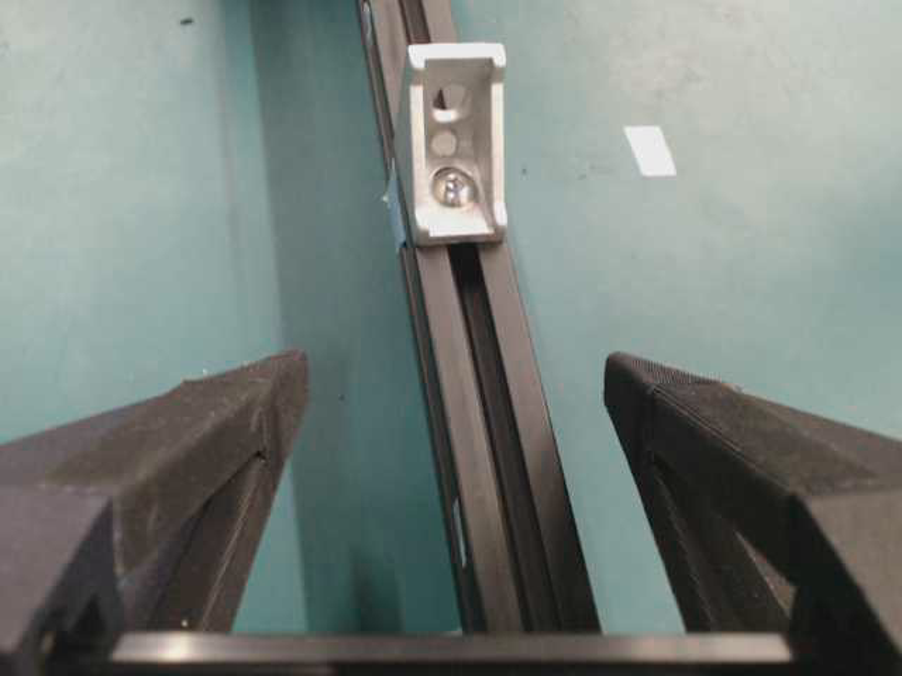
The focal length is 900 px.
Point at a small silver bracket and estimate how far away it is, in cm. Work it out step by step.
Location: (448, 134)
Edges: (449, 44), (451, 242)
Size in the image = √((451 - 449)² + (242 - 44)²) = 198 px
Physical size ≈ 3.7 cm
Distance = focal length × physical size / size in the image = 900 × 3.7 / 198 = 16.8 cm
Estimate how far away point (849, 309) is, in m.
0.228
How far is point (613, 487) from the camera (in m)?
0.195
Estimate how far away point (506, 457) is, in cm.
15.8
